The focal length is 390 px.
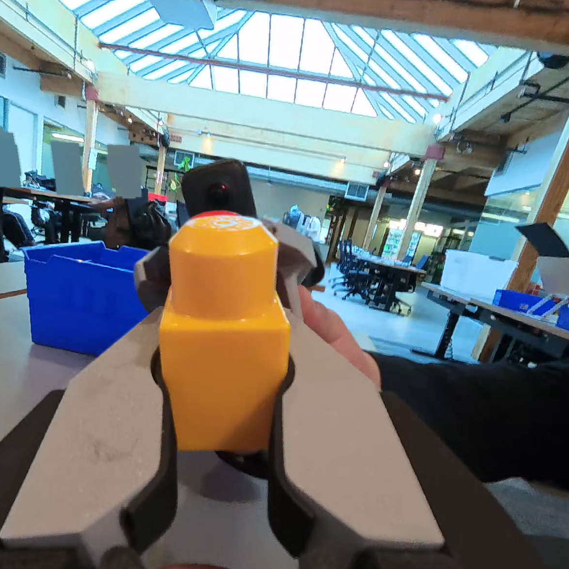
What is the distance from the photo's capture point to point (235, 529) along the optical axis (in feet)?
0.678

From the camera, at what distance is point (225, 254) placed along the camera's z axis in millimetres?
87

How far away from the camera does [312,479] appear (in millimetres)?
69

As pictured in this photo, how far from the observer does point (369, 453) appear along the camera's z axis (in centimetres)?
7.6

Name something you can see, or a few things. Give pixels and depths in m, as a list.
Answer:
- orange block (223, 354): 0.091 m
- blue bin (81, 298): 0.379 m

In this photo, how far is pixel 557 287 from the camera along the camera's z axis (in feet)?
8.000

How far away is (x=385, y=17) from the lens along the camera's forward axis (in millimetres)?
4075

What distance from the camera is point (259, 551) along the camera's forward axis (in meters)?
0.196

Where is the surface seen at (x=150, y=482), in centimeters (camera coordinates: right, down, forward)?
(-2.4, 3.6, 6.3)

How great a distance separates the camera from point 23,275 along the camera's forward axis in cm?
67.6

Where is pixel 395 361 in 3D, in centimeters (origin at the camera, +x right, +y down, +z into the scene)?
(8.5, 6.6, 32.9)
